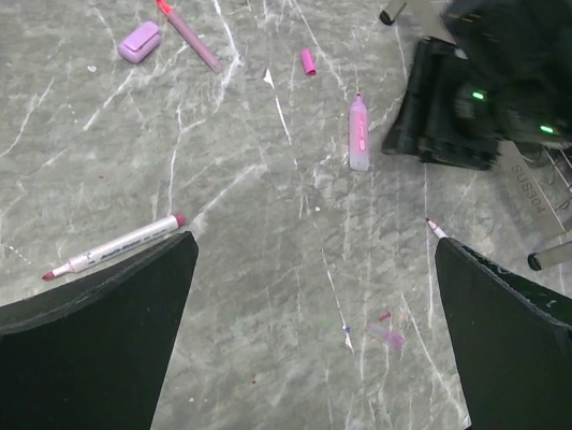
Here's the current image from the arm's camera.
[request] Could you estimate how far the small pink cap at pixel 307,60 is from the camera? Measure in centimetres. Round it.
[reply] Maybe 50 centimeters.
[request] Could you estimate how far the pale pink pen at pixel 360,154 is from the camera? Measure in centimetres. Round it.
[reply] Maybe 49 centimeters.
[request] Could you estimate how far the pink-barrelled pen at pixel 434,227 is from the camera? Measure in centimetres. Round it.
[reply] Maybe 50 centimeters.
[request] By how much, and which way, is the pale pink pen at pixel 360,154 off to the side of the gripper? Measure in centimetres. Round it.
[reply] It's 4 centimeters right.
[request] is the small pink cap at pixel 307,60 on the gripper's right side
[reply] No.
